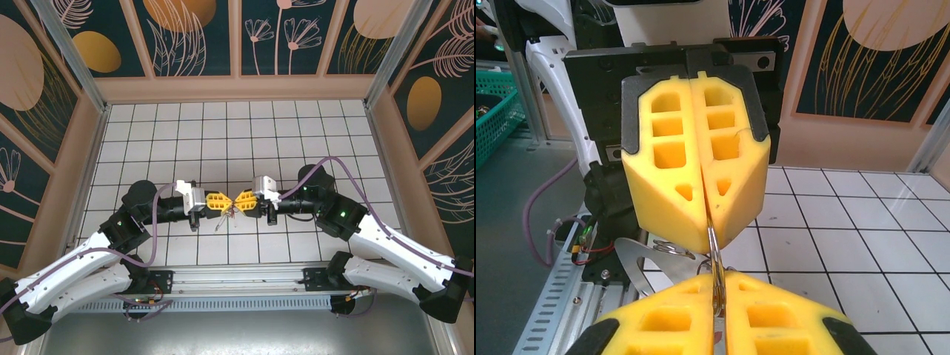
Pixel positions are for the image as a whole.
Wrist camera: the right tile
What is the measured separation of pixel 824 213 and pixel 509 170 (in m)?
0.662

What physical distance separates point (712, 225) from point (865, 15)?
0.703 meters

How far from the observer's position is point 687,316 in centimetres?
6.9

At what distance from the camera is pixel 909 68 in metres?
0.671

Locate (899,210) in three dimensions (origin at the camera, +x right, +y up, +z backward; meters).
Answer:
(0.405, -0.065, -0.630)

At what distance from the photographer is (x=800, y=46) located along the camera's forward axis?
2.071 feet

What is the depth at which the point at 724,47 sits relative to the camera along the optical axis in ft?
0.445

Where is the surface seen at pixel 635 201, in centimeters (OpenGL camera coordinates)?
(-2.7, -0.7, -10.3)

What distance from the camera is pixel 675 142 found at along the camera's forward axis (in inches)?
3.83

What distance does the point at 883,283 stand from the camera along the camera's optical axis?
1.555ft

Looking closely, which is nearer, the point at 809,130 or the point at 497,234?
the point at 497,234

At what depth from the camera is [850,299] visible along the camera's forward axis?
0.445 metres

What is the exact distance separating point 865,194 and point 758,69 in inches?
24.39

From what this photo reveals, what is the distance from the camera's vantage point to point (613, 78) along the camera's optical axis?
0.128 meters

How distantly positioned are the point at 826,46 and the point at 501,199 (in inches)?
28.63

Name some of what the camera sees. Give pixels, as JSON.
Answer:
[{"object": "keyring", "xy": [712, 255]}]

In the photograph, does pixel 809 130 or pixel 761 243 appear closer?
pixel 761 243

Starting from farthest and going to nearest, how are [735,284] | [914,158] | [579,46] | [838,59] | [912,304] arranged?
1. [914,158]
2. [838,59]
3. [912,304]
4. [579,46]
5. [735,284]
